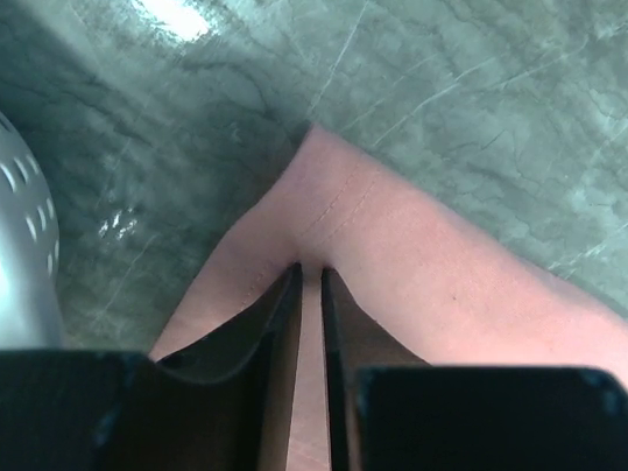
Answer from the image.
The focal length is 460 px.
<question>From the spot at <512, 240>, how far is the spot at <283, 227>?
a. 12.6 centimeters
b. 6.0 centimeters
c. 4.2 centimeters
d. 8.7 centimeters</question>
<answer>d</answer>
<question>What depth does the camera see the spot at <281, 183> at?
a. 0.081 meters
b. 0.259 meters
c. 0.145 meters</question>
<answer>c</answer>
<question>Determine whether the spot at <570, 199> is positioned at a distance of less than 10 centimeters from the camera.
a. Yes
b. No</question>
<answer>b</answer>
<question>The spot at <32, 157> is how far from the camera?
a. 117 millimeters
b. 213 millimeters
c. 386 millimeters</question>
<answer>a</answer>
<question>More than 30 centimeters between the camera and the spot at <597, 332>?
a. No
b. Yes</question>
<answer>a</answer>
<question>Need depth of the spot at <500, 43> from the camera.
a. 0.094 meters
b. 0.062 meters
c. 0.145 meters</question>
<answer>c</answer>
